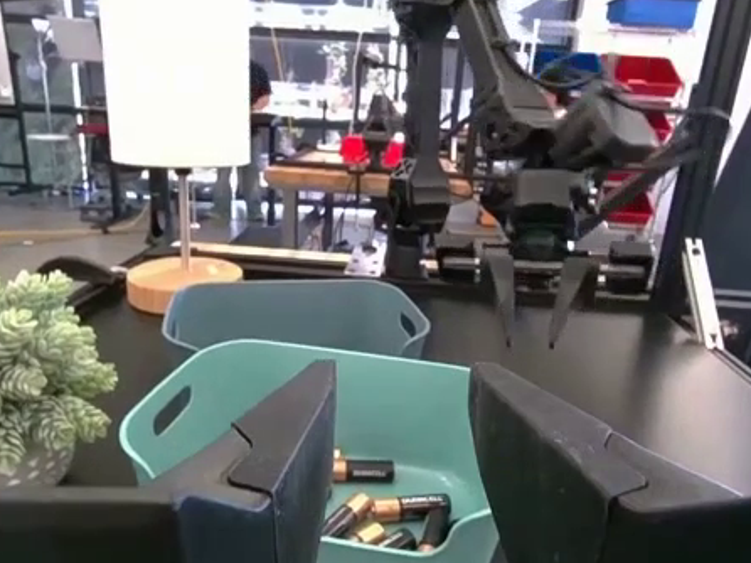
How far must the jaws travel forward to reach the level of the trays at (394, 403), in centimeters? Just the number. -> 24.4
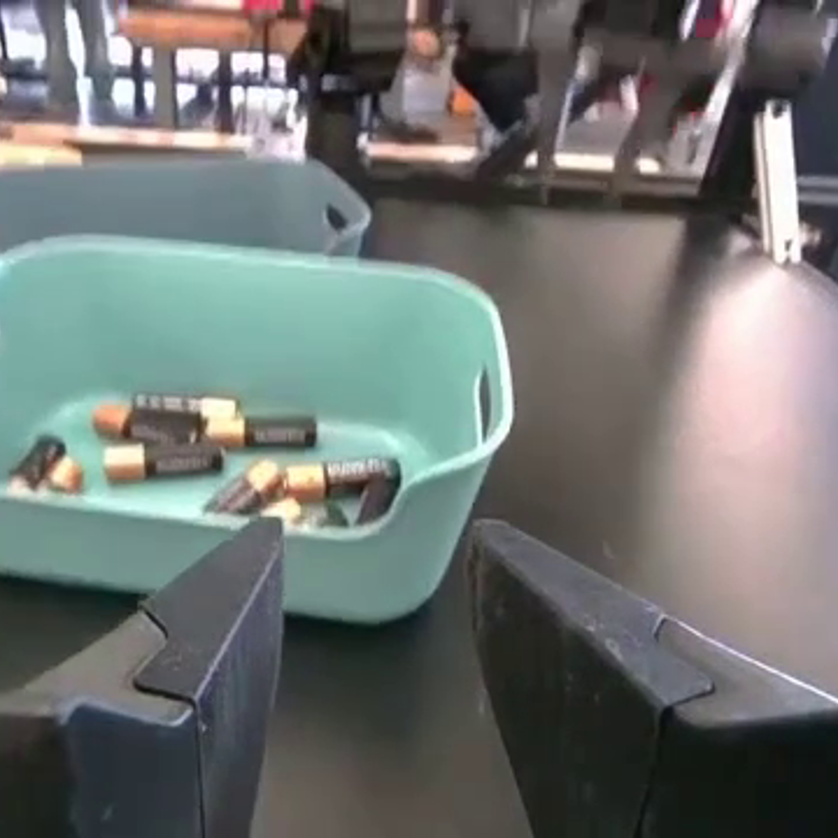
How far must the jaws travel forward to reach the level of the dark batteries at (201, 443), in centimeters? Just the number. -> 23.3
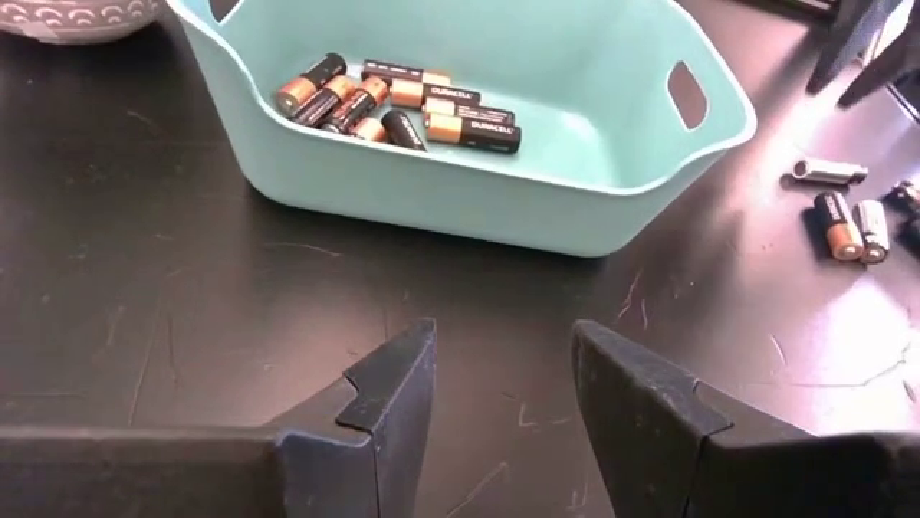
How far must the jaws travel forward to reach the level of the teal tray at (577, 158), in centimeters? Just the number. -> 18.9
